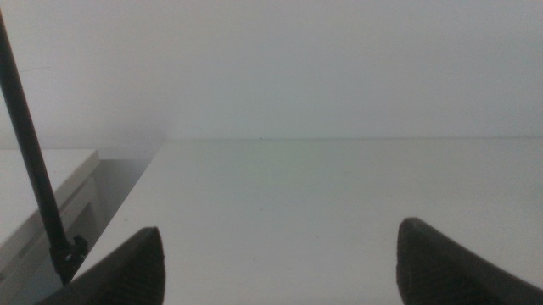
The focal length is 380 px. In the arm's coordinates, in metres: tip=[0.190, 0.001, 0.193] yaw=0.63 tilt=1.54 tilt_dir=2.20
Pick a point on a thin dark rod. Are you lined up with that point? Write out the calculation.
Thin dark rod: at (34, 170)
Where the gripper would land if it went straight down: below the picture
Gap right in the picture ≈ -0.282 m
Gap up in the picture ≈ 0.311 m
Picture right, in the arm's axes = (cos(yaw), sin(yaw)) = (cos(0.63), sin(0.63)) = (0.808, 0.589)
Picture up, in the arm's axes = (-sin(yaw), cos(yaw)) = (-0.589, 0.808)
Move = gap right × picture right + gap up × picture up = -0.282 × (0.808, 0.589) + 0.311 × (-0.589, 0.808) = (-0.411, 0.085) m
New position = tip + move = (0.190, 0.001) + (-0.411, 0.085) = (-0.221, 0.086) m
Distance to move = √((-0.411)² + 0.085²) = 0.420 m
Lined up (within 0.02 m)? 0.420 ≥ 0.02, so no
